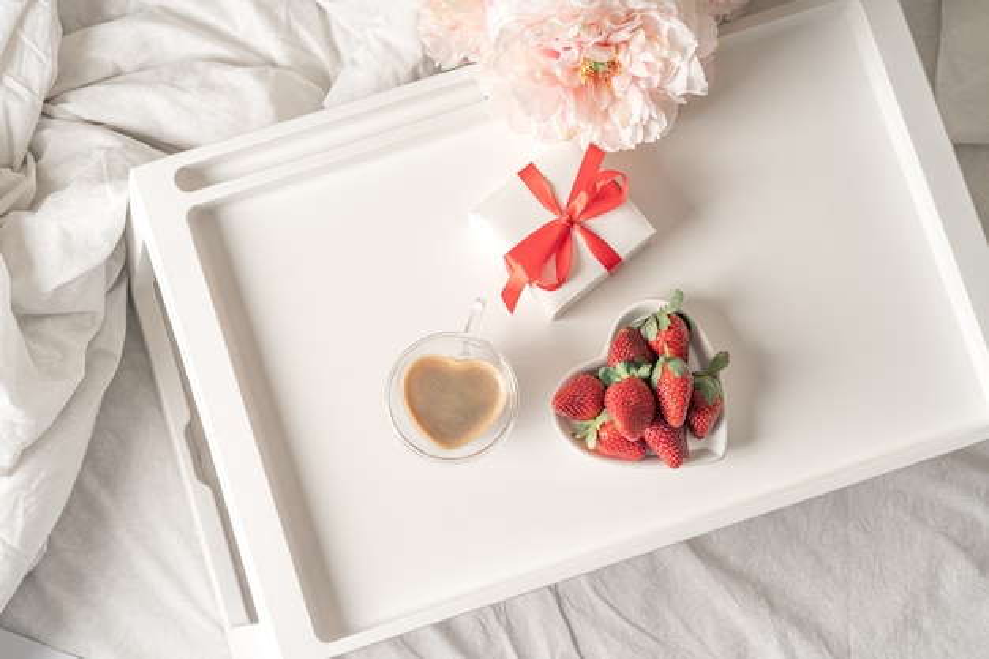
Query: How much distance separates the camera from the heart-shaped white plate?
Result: roughly 114.1 cm
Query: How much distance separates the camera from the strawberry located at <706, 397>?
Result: roughly 109.7 cm
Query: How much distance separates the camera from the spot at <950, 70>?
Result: roughly 142.5 cm
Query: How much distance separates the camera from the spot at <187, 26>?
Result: roughly 134.8 cm
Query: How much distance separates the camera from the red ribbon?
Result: roughly 112.4 cm
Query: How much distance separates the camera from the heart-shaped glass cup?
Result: roughly 111.5 cm
